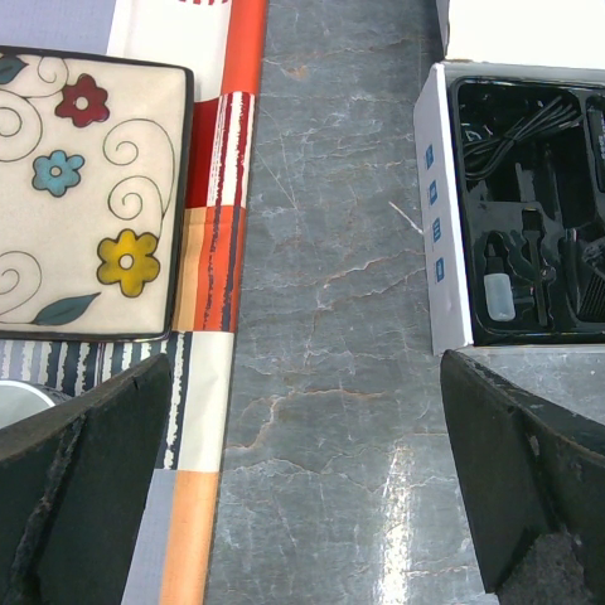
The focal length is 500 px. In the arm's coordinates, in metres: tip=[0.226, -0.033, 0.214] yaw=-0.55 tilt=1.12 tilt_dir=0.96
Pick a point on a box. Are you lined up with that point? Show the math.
Box: pixel (521, 40)
Going straight down, the gripper lands at: (274, 399)
Gap right in the picture ≈ 0.177 m
Gap up in the picture ≈ 0.259 m
Picture right, in the arm's axes = (cos(yaw), sin(yaw)) = (cos(-0.55), sin(-0.55)) = (0.853, -0.523)
Picture up, in the arm's axes = (-sin(yaw), cos(yaw)) = (0.523, 0.853)
Move = gap right × picture right + gap up × picture up = 0.177 × (0.853, -0.523) + 0.259 × (0.523, 0.853) = (0.286, 0.128) m
Goal = tip + move = (0.226, -0.033) + (0.286, 0.128) = (0.512, 0.095) m
Length of the move = √(0.286² + 0.128²) = 0.313 m
Lined up (within 0.02 m)? 0.313 ≥ 0.02, so no
